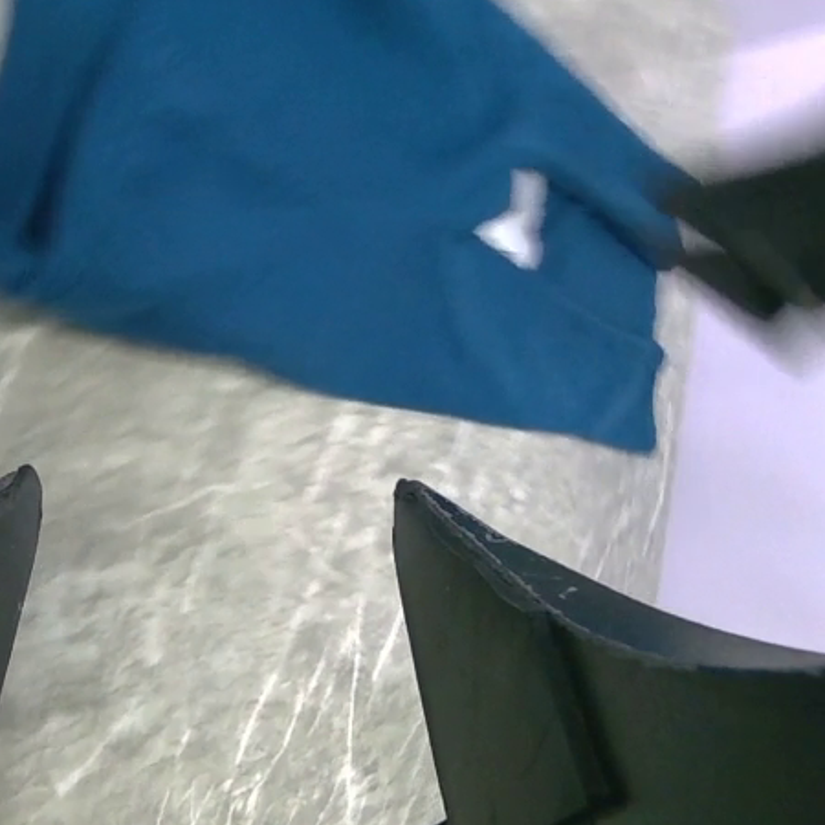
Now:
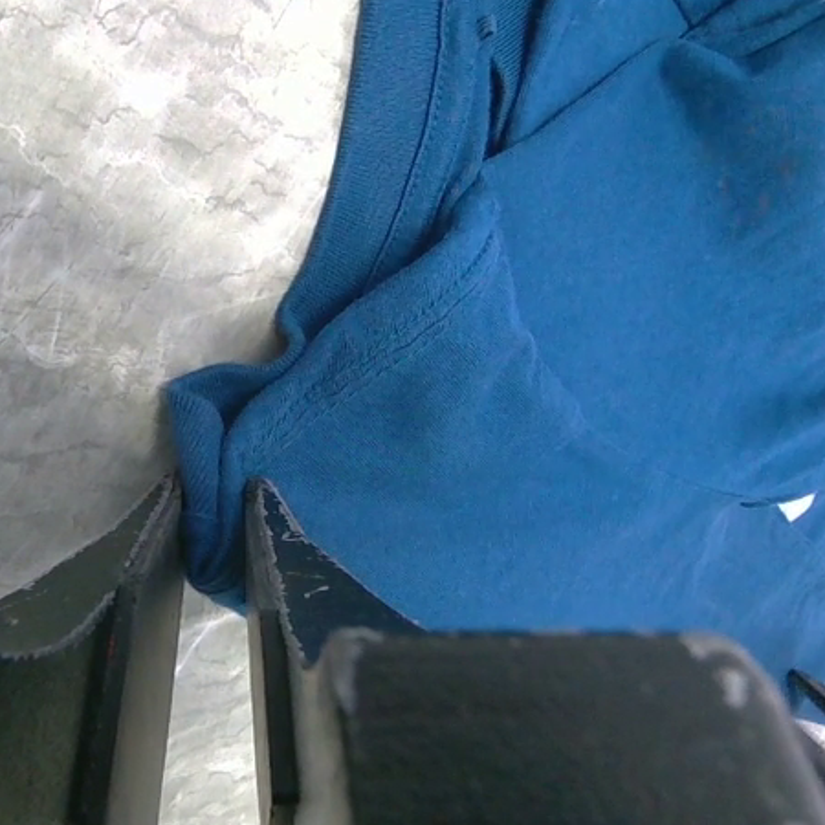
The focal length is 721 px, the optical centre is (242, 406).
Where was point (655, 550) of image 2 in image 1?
[391, 274]
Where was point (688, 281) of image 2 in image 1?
[331, 48]
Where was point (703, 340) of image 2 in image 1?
[362, 94]
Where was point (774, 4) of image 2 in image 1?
out of view
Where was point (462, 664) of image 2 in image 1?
on the gripper
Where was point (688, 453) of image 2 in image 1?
[386, 188]
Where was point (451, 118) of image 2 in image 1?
out of view
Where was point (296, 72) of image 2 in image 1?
out of view
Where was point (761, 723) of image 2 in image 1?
on the gripper
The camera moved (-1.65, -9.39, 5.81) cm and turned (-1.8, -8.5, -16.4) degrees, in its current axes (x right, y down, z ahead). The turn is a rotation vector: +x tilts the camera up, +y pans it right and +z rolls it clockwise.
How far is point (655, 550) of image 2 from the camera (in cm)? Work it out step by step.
Same point in image 1: (391, 274)
Lens distortion: small
Corrected for the turn = (391, 274) rotated by (1.8, 8.5, 16.4) degrees = (544, 310)
Parallax in y = 310 − 550 = -240 px
Pixels from centre = 310 − 406 = -96 px
Depth = (focal length × move down − pixels from centre × move ahead) ÷ parallax = (721 × (-9.39) − (-96) × 5.81) ÷ (-240) = (-6770.19 − (-557.76)) ÷ (-240) = -6212.43 ÷ (-240) = 25.9 cm
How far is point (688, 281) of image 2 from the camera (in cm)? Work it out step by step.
Same point in image 1: (331, 48)
Lens distortion: small
Corrected for the turn = (331, 48) rotated by (1.8, 8.5, 16.4) degrees = (551, 62)
Parallax in y = 62 − 281 = -219 px
Pixels from centre = 62 − 406 = -344 px
Depth = (focal length × move down − pixels from centre × move ahead) ÷ parallax = (721 × (-9.39) − (-344) × 5.81) ÷ (-219) = (-6770.19 − (-1998.64)) ÷ (-219) = -4771.55 ÷ (-219) = 21.8 cm
